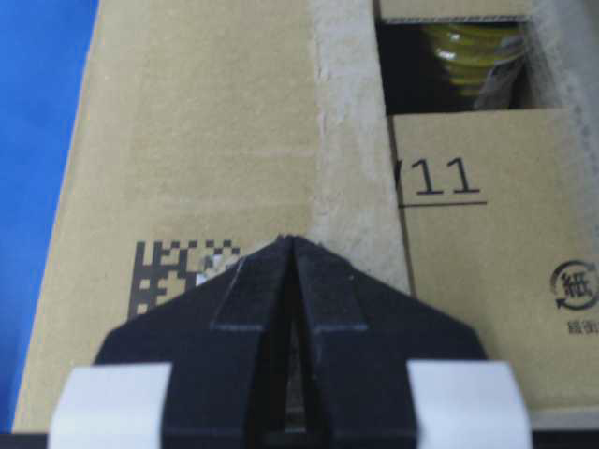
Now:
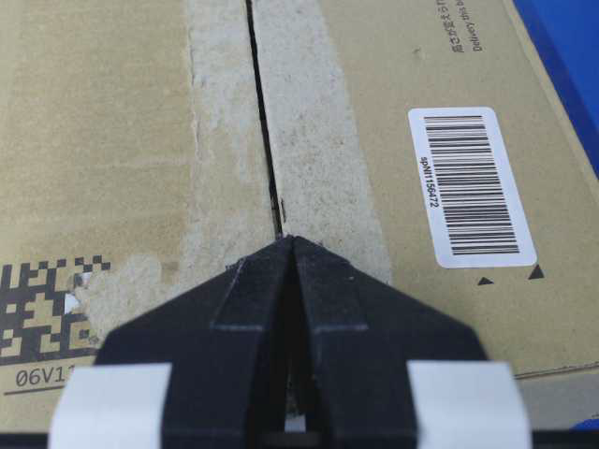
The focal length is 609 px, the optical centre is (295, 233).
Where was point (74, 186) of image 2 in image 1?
[204, 170]
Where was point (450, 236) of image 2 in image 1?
moved
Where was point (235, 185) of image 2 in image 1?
[361, 181]
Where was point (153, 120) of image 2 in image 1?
[281, 110]
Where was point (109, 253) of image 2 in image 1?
[239, 239]
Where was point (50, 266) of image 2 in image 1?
[181, 246]
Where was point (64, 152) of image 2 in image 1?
[194, 136]
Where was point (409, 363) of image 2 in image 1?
on the gripper
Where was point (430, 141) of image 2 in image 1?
moved
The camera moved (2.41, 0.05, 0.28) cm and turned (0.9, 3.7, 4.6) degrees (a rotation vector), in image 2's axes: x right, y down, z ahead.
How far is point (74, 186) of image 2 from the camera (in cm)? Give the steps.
Same point in image 1: (204, 170)
Lens distortion: small
With the camera's turn undone = (204, 170) rotated by (-0.9, -3.7, -4.6) degrees = (159, 188)
Disparity in x = 159 − 74 = 85 px
Pixels from centre = 159 − 295 = -136 px
Depth = (focal length × move right − pixels from centre × move ahead) ÷ disparity = (609 × 2.41 − (-136) × 0.28) ÷ 85 = (1467.69 − (-38.08)) ÷ 85 = 1505.77 ÷ 85 = 17.7 cm
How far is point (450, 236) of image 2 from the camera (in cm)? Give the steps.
Same point in image 1: it moved, so can't triangulate
Depth by eye ≈ 16.8 cm
